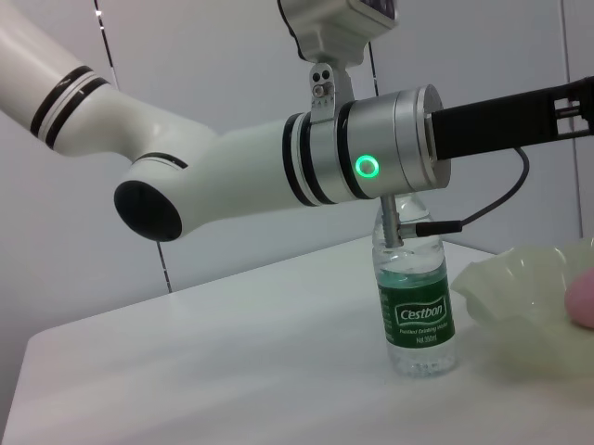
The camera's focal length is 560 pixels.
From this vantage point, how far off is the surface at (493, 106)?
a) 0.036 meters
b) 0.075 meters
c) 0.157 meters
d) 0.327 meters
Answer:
d
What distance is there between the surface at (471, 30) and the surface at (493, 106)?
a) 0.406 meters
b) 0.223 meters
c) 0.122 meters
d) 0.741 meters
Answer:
a
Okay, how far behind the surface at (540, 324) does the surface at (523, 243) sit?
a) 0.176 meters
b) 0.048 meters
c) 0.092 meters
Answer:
a
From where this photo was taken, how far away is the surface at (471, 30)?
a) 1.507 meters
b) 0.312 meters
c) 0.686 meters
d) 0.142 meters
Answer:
c
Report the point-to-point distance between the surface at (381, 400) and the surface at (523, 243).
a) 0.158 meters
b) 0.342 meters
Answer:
b
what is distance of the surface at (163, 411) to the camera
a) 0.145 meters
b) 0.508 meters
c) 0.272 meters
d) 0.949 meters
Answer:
b
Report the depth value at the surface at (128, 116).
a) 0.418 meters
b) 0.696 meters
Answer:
a
